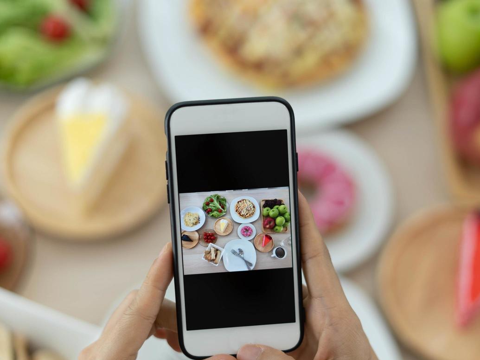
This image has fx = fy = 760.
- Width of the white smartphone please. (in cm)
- roughly 7.0 cm
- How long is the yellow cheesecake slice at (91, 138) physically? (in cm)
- roughly 10.6 cm
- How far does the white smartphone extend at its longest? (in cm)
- roughly 13.9 cm
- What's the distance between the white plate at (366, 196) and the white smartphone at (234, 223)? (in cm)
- roughly 25.3 cm
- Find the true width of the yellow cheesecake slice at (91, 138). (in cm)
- roughly 5.6 cm
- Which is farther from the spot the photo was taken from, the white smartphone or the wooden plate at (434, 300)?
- the wooden plate
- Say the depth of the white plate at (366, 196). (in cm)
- roughly 64.6 cm
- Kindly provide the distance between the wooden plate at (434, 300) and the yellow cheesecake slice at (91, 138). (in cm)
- roughly 31.1 cm
